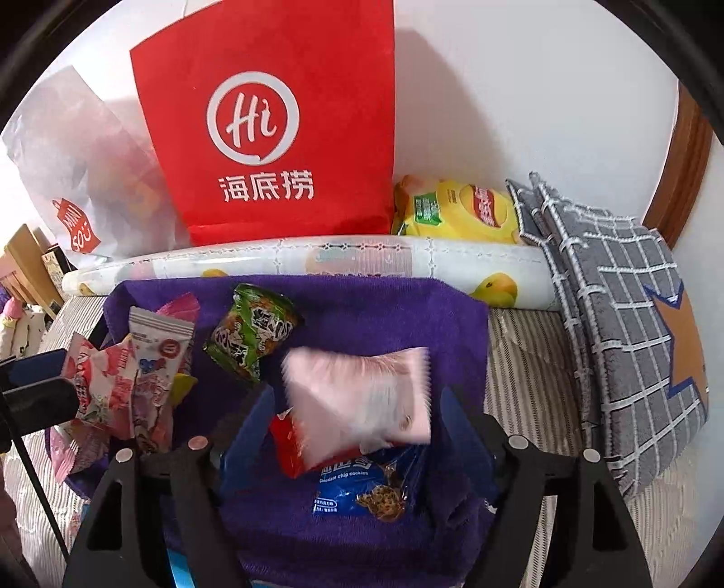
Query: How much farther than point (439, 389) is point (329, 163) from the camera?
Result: The range offset of point (329, 163) beyond point (439, 389) is 1.3 inches.
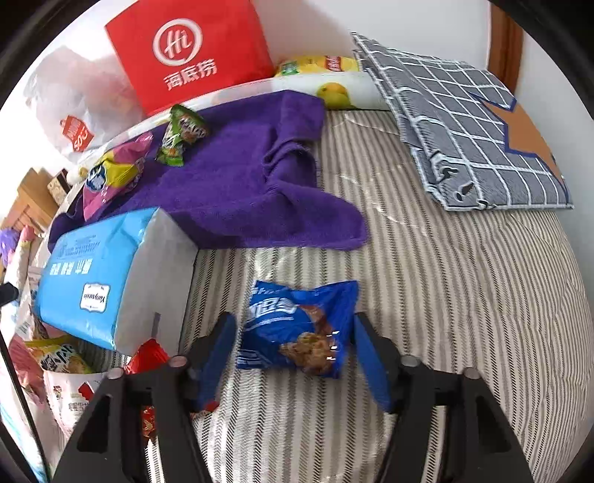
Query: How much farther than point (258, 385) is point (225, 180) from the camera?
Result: The range offset of point (225, 180) beyond point (258, 385) is 3.3 inches.
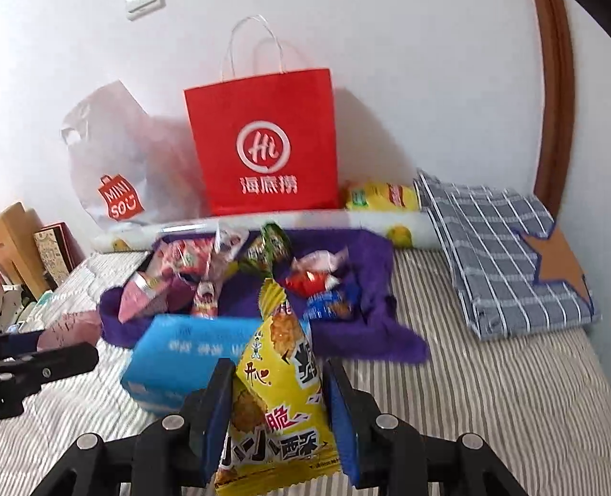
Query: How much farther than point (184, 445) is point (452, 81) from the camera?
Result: The range offset of point (452, 81) beyond point (184, 445) is 14.7 inches.
